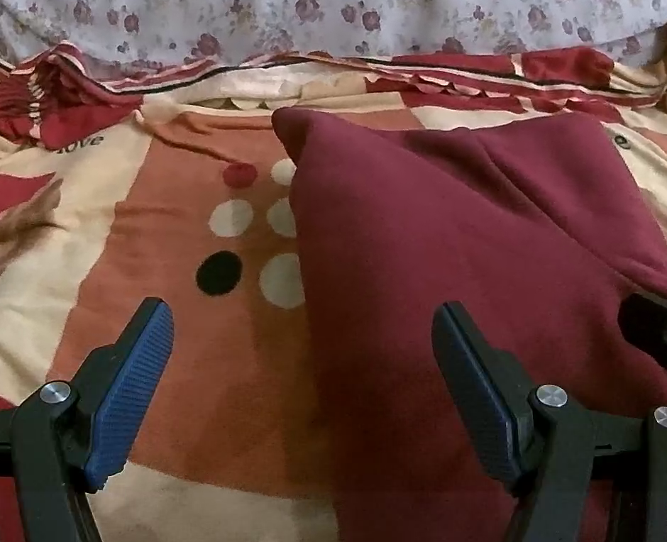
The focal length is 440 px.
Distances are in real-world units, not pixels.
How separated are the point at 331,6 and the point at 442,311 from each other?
1.264 ft

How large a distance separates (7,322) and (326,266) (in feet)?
0.644

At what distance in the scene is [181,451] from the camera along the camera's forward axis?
7.24 inches

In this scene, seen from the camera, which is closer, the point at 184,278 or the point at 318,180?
the point at 318,180

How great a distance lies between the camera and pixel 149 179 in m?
0.310

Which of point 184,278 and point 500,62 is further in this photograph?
point 500,62

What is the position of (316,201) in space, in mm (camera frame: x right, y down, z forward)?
(-8, -32, 203)

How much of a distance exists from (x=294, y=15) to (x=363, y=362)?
1.210 feet

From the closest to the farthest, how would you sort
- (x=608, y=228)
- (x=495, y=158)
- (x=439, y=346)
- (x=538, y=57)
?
(x=439, y=346) → (x=608, y=228) → (x=495, y=158) → (x=538, y=57)

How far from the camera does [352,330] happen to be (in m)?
0.167

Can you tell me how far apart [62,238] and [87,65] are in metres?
0.244

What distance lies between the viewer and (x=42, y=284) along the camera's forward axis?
0.767ft

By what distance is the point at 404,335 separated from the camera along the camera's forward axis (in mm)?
157

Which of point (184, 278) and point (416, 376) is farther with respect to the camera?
point (184, 278)

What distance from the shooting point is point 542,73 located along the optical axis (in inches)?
15.88

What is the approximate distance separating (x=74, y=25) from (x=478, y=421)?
0.521 m

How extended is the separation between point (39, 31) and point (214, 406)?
0.467 m

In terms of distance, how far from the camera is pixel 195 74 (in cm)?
38.8

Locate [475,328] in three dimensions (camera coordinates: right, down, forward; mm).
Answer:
(34, 15, 102)

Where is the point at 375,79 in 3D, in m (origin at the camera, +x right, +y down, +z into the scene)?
(0.042, -0.182, 0.388)

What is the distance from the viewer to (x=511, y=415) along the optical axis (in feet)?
0.247

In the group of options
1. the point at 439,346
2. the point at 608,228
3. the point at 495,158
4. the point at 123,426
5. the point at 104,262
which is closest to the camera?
the point at 123,426

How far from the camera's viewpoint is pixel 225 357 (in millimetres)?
213
